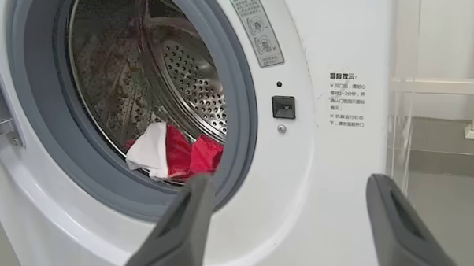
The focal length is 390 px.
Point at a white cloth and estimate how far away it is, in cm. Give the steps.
Location: (146, 153)
Edge pixels: (127, 153), (166, 151)
Size in pixels = sqrt((166 - 127)^2 + (153 - 151)^2) = 39 px
True size: about 6.0 cm
Depth = focal length * true size / size in pixels = 390 * 6.0 / 39 = 60.0 cm
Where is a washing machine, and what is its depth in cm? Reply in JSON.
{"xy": [27, 58], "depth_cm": 48.9}
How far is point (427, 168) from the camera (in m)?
1.21
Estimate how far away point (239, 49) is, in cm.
37.5
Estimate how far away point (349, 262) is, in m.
0.41
